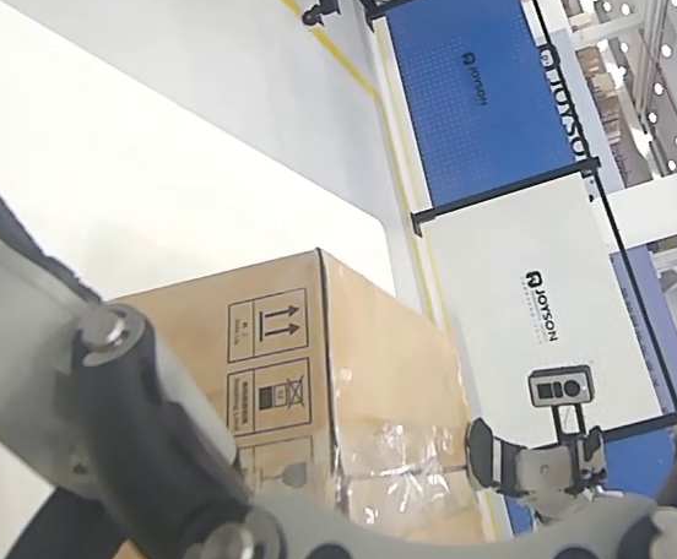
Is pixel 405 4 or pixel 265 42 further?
pixel 405 4

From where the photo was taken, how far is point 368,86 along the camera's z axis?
10.816ft

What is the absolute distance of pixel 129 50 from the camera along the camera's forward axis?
59.04 inches

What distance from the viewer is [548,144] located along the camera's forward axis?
3.14 m

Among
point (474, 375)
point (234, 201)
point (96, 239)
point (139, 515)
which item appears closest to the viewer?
point (139, 515)

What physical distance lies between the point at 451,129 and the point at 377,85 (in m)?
0.54

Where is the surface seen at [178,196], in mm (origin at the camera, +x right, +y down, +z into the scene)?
(-130, -69, 509)

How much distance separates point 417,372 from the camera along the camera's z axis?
0.43 m

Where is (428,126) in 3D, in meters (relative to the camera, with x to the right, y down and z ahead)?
(0.528, -0.909, 3.459)

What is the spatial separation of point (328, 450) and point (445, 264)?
311.2 centimetres

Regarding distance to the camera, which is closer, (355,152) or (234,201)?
(234,201)

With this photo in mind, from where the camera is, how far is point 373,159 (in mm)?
3066

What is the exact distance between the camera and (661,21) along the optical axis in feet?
16.36

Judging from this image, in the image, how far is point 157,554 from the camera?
0.261ft

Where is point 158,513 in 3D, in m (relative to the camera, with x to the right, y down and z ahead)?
(-0.020, 0.027, 0.079)

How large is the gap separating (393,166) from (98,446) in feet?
11.07

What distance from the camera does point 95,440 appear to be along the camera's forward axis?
0.266 feet

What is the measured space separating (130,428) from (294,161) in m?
2.21

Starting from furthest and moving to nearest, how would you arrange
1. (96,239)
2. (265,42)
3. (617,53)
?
(617,53) → (265,42) → (96,239)

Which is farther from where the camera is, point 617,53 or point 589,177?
point 617,53

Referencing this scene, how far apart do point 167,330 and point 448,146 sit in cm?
323.3

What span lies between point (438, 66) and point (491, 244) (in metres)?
1.17

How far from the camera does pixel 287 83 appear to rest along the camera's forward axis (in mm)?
2327
